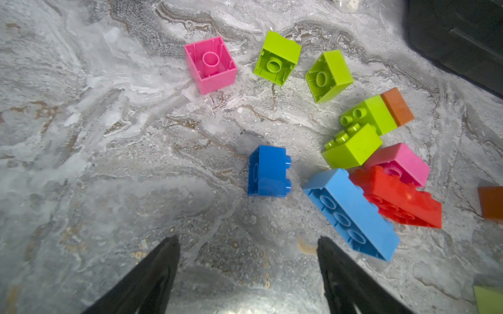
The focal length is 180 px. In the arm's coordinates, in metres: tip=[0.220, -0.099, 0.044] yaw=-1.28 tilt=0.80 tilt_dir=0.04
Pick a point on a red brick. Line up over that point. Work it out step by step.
Red brick: at (400, 201)
Spot straight below the gripper: (234, 236)
Offset right in the picture ≈ 0.122 m
Offset up in the picture ≈ 0.023 m
Picture right, in the arm's axes = (cos(yaw), sin(yaw)) = (cos(-1.28), sin(-1.28)) = (0.287, -0.958)
Picture up, in the arm's axes = (-sin(yaw), cos(yaw)) = (0.958, 0.287)
Move = offset right × picture right + offset up × picture up = 0.122 × (0.287, -0.958) + 0.023 × (0.958, 0.287) = (0.057, -0.110) m
Target = tip + move = (0.220, -0.099) + (0.057, -0.110) = (0.277, -0.209) m
Distance to move = √(0.057² + (-0.110)²) = 0.124 m
Lined up before the move (within 0.02 m)? 0.124 ≥ 0.02, so no
